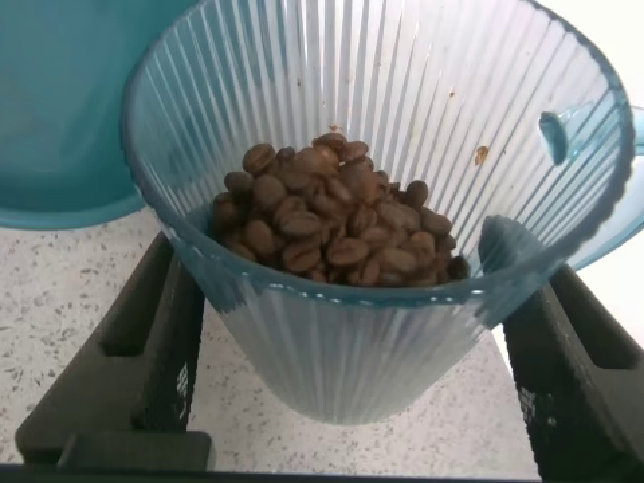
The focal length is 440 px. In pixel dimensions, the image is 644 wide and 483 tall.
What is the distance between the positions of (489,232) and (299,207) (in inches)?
2.13

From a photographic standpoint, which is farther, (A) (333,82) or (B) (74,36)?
(B) (74,36)

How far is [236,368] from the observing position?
25.5cm

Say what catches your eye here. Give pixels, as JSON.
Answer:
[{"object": "ribbed translucent cup", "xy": [383, 160]}]

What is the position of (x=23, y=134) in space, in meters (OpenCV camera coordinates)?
(-0.139, -0.050, 0.198)

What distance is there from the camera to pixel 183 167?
103 mm

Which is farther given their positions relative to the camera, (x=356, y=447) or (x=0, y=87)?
(x=356, y=447)

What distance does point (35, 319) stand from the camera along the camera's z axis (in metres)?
0.195

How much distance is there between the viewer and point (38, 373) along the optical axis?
19.3 centimetres

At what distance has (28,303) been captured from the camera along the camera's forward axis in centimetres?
19.4

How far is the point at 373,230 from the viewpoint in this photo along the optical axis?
0.389 ft

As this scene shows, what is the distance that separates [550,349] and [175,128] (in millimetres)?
92

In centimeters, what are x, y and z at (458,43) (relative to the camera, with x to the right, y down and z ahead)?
(3.6, -5.2, 11.6)

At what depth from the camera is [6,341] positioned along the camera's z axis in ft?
0.614

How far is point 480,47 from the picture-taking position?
11.2 cm

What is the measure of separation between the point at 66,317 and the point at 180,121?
0.151 meters

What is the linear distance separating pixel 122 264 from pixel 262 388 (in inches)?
4.35

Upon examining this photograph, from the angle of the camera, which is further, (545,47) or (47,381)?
(47,381)
